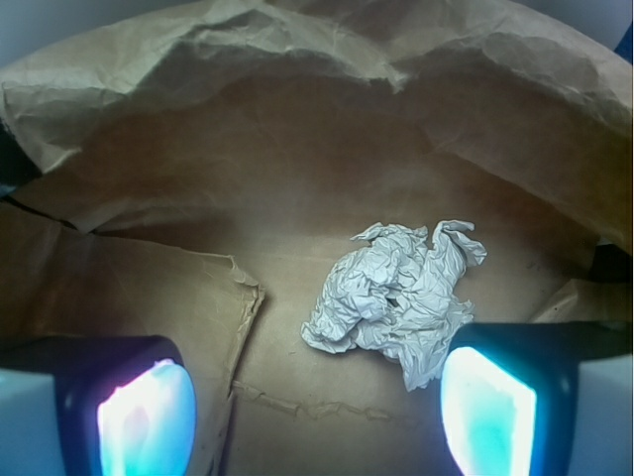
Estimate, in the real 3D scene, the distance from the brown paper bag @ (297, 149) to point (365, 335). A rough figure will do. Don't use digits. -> three inches
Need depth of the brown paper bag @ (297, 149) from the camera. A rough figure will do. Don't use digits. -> five inches
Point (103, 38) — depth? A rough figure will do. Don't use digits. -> three inches
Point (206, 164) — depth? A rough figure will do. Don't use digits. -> five inches
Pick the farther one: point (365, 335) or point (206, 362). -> point (206, 362)
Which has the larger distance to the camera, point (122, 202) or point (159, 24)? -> point (122, 202)
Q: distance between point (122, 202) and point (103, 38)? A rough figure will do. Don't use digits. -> three inches
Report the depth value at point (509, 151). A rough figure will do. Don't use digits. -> four inches
